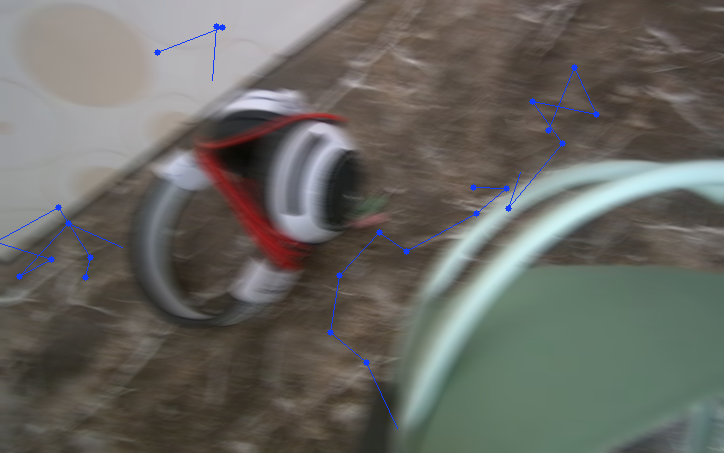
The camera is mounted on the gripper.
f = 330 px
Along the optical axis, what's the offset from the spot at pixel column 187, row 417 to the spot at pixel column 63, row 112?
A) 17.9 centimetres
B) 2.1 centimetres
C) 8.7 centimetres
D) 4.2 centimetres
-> C
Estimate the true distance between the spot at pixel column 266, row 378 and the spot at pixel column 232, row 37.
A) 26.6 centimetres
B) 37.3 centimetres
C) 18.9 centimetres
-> B
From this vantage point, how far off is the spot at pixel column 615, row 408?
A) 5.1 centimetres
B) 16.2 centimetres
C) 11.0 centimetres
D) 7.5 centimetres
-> A
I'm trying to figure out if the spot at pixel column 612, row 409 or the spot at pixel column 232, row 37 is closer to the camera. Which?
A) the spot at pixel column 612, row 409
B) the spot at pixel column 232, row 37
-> A
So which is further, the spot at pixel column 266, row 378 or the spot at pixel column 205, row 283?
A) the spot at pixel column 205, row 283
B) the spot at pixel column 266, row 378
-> A
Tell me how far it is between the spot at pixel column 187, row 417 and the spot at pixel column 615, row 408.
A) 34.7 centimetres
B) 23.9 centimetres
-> A
